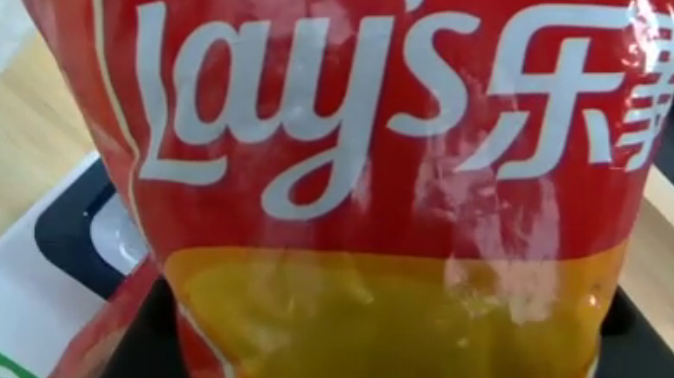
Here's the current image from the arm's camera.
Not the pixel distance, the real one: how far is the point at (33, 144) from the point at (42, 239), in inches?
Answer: 4.6 inches.
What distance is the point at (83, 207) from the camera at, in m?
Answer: 0.170 metres.
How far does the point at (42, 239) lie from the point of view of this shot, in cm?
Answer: 15.5 centimetres.
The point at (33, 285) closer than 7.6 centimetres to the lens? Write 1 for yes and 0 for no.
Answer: 0
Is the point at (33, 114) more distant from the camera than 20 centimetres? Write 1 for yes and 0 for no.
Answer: 1
